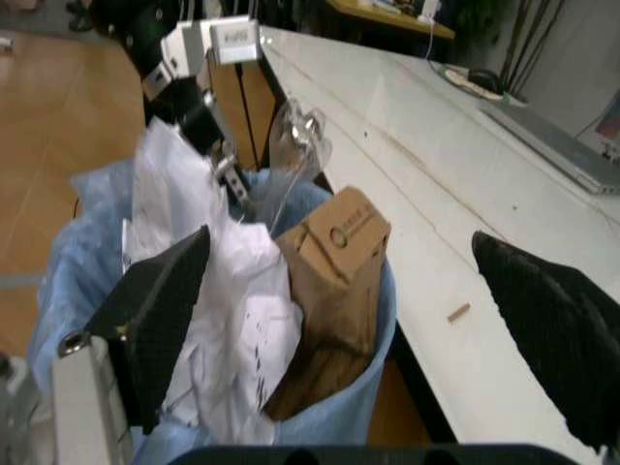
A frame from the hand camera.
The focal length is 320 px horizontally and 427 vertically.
[request] At what distance from the camera does pixel (447, 350) appear, in millimetres? Just the number.
[reply] 267
[request] Let me know the depth of pixel (191, 293). In millimetres, please. Just the number.
[reply] 104
[request] In this picture, how far from the camera is pixel (435, 302), in millimetres? Just the number.
[reply] 302
